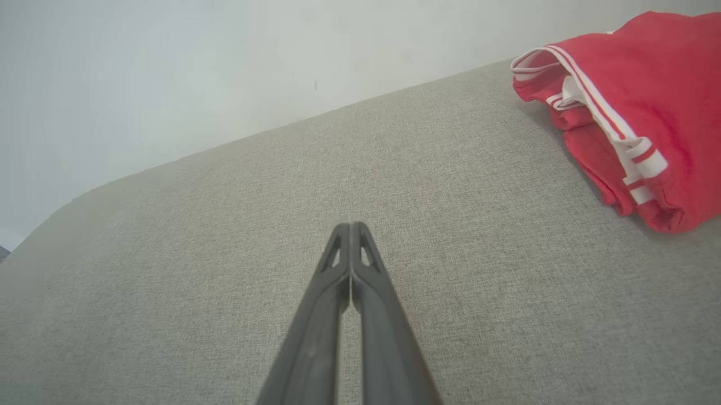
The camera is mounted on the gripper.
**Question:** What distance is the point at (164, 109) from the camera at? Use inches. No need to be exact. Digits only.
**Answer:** 22

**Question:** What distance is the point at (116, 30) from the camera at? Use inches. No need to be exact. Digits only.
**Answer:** 19

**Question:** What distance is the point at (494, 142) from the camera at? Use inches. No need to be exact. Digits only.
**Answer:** 9

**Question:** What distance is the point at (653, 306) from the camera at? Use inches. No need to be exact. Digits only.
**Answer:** 5

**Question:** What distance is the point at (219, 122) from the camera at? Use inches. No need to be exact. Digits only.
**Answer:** 23

